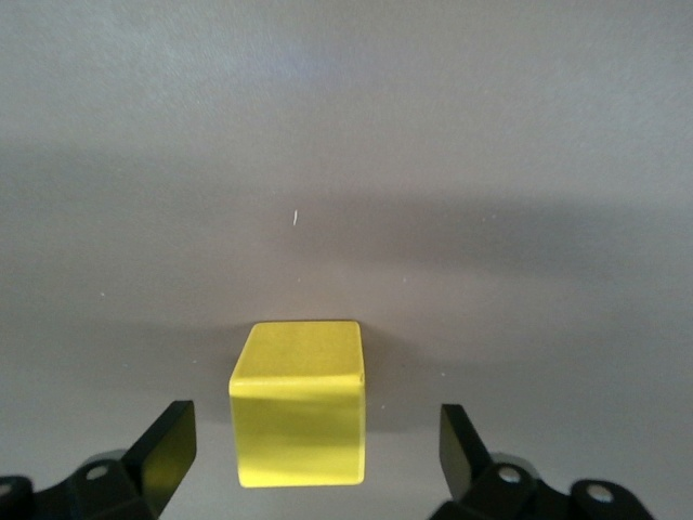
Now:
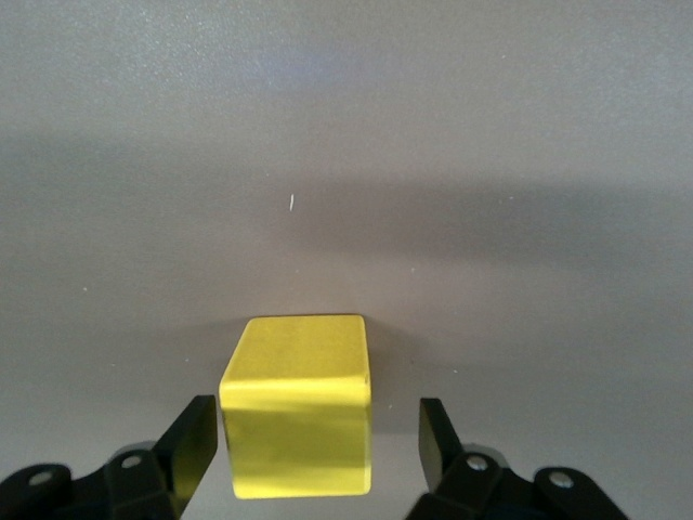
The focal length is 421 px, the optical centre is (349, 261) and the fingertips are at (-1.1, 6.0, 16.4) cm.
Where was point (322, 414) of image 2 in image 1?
[320, 409]
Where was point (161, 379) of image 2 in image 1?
[171, 378]
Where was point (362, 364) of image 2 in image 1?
[357, 364]
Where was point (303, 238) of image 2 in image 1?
[305, 250]
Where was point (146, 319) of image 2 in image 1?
[158, 322]
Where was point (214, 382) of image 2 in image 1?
[222, 381]
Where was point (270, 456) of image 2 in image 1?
[272, 448]
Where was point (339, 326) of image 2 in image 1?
[337, 331]
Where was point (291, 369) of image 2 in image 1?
[294, 369]
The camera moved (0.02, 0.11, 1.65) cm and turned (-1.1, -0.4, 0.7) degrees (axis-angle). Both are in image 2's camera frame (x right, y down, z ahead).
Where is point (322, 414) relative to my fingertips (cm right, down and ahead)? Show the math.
Match in image 1: (320, 409)
Lens distortion: small
Without the rotation = (320, 409) rotated by (1.1, 0.4, -0.7) degrees = (325, 400)
Shift in y = 400 - 414 = -14 px
Pixels from centre = 400 - 261 = 139 px
Depth = (focal length × move down - pixels from centre × move ahead) / shift = (421 × 0.11 - 139 × 1.65) / (-14) = (46.31 - 229.35) / (-14) = -183.04 / (-14) = 13.1 cm
Right of the camera = (x - centre x) × depth / focal length = (322 - 349) × 13.1 / 421 = -0.8 cm
Down from the camera = (y - centre y) × depth / focal length = (414 - 261) × 13.1 / 421 = 4.8 cm
From the fingertips = (right, down, depth) - fingertips = (-0.8, 4.8, 13.1) - (-1.1, 6.0, 16.4) = (0.3, -1.2, -3.3) cm
If I closed now, would that point be between the fingertips? maybe
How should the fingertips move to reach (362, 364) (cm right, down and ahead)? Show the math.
Match in image 1: (357, 364)
Lens distortion: small
Without the rotation = (357, 364) rotated by (1.1, 0.4, -0.7) degrees = (361, 355)
Shift in y = 355 - 364 = -9 px, too small to triangulate
Depth ≈ 14.7 cm
Right of the camera = (x - centre x) × depth / focal length = (362 - 349) × 14.7 / 421 = 0.5 cm
Down from the camera = (y - centre y) × depth / focal length = (364 - 261) × 14.7 / 421 = 3.6 cm
From the fingertips = (right, down, depth) - fingertips = (0.5, 3.6, 14.7) - (-1.1, 6.0, 16.4) = (1.6, -2.4, -1.7) cm
If I closed now, would that point be between the fingertips? no
